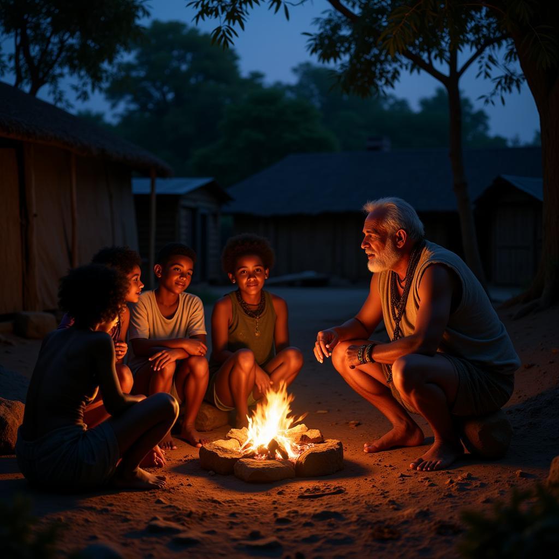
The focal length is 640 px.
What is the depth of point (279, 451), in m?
3.96
